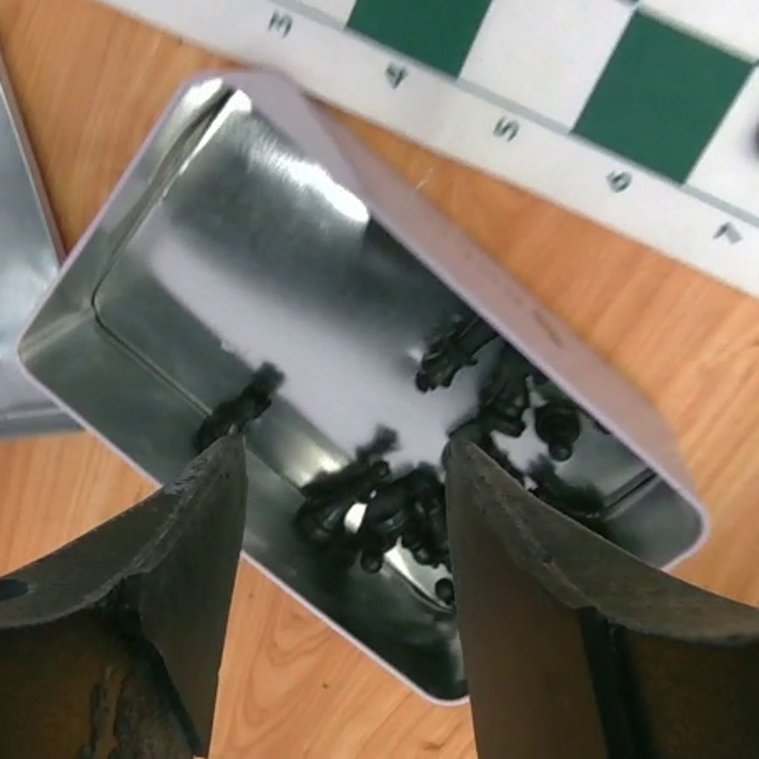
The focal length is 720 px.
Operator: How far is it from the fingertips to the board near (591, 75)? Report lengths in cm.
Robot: 13.5
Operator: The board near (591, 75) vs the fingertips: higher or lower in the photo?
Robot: higher
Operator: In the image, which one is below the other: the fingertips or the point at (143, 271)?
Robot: the fingertips
